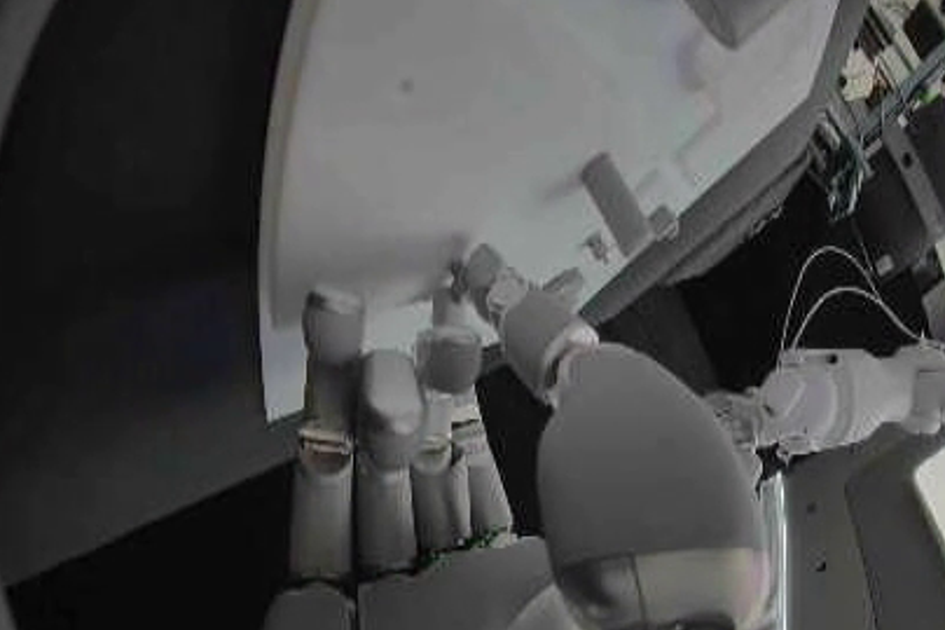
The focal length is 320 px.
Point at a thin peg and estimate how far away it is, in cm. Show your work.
Location: (609, 188)
Opposite edges: (590, 159), (640, 247)
Apparent size = √((640 - 590)² + (247 - 159)²) = 101 px
Real size ≈ 3.8 cm
Depth = focal length · real size / apparent size = 320 · 3.8 / 101 = 12.0 cm
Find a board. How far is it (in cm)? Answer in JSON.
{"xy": [480, 33], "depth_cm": 6.0}
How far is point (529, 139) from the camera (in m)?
0.10
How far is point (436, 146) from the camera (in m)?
0.08
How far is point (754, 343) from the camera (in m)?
2.77
